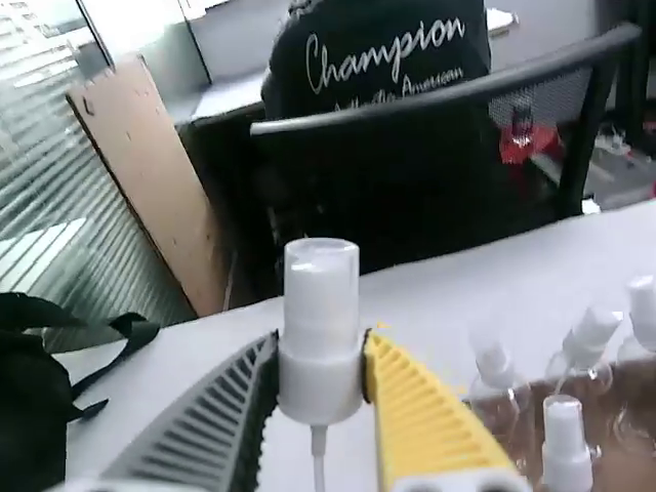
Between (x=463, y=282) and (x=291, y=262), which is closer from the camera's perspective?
(x=291, y=262)

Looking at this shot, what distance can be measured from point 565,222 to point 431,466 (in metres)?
0.514

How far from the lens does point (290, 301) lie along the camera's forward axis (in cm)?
11.3

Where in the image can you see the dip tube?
[319,455]

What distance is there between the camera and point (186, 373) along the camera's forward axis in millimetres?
463

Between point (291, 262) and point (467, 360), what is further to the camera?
point (467, 360)

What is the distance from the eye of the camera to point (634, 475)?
319mm

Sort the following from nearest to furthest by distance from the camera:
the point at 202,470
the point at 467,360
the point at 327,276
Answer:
1. the point at 202,470
2. the point at 327,276
3. the point at 467,360

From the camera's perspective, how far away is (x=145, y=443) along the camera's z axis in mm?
78

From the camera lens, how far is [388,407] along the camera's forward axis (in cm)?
9.6

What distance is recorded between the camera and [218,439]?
0.081 meters

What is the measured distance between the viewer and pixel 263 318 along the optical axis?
1.644 feet

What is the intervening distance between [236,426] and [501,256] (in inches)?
18.49

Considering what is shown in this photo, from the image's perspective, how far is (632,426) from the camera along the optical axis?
332 millimetres

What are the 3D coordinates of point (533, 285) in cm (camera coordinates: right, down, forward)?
(21.3, 4.3, 46.5)

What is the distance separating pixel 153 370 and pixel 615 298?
454 mm

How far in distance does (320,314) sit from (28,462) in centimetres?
42.9

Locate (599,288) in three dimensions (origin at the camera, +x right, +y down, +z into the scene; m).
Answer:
(0.267, 0.044, 0.446)
